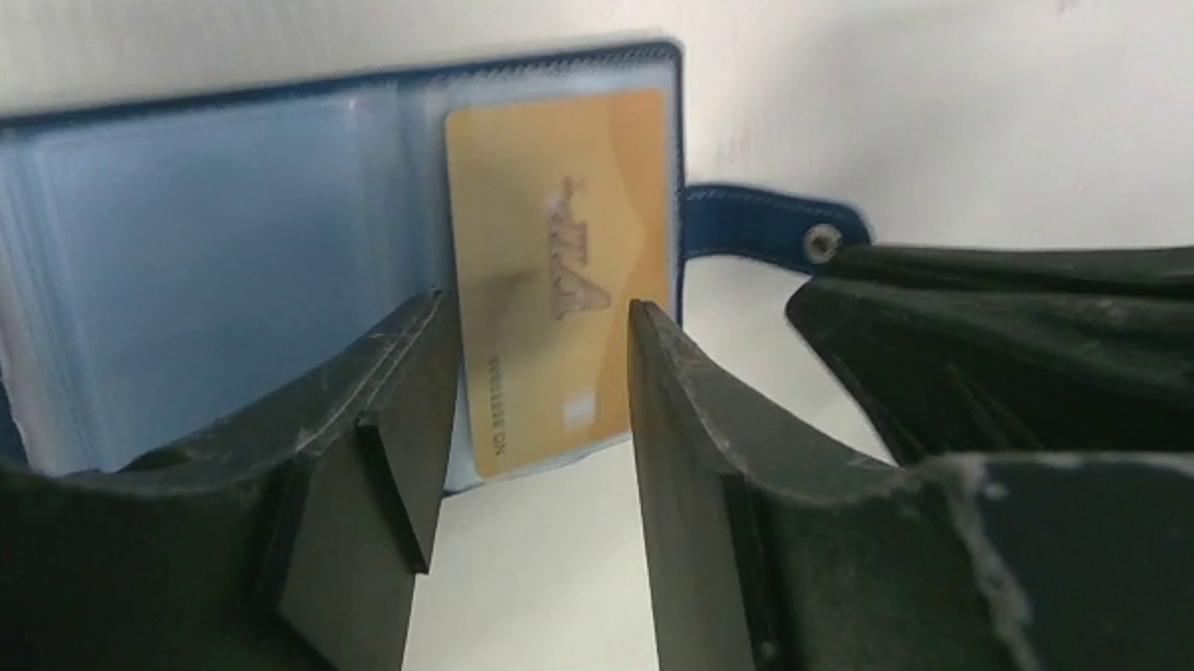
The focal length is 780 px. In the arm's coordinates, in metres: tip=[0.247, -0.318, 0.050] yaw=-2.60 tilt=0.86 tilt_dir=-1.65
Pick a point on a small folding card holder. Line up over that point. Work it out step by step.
Small folding card holder: pixel (216, 236)
Going straight down, the gripper lands at: (477, 274)
Gap right in the image ≈ -0.052 m
Gap up in the image ≈ 0.015 m
Image right, in the arm's axes = (cos(yaw), sin(yaw)) = (cos(-2.60), sin(-2.60)) = (-0.857, -0.516)
Image up, in the arm's axes = (-sin(yaw), cos(yaw)) = (0.516, -0.857)
Move = gap right × image right + gap up × image up = -0.052 × (-0.857, -0.516) + 0.015 × (0.516, -0.857) = (0.052, 0.014) m
Goal = tip + move = (0.247, -0.318) + (0.052, 0.014) = (0.299, -0.304) m
Distance to move = √(0.052² + 0.014²) = 0.054 m
Lined up before the move (within 0.02 m)? 0.054 ≥ 0.02, so no
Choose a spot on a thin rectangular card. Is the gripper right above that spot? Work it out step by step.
Thin rectangular card: pixel (560, 266)
Going straight down, the gripper lands at: (477, 274)
Gap right in the image ≈ 0.021 m
Gap up in the image ≈ -0.002 m
Image right, in the arm's axes = (cos(yaw), sin(yaw)) = (cos(-2.60), sin(-2.60)) = (-0.857, -0.516)
Image up, in the arm's axes = (-sin(yaw), cos(yaw)) = (0.516, -0.857)
Move = gap right × image right + gap up × image up = 0.021 × (-0.857, -0.516) + (-0.002) × (0.516, -0.857) = (-0.019, -0.009) m
Goal = tip + move = (0.247, -0.318) + (-0.019, -0.009) = (0.228, -0.327) m
Distance to move = √((-0.019)² + (-0.009)²) = 0.021 m
Lined up (within 0.02 m)? 0.021 ≥ 0.02, so no
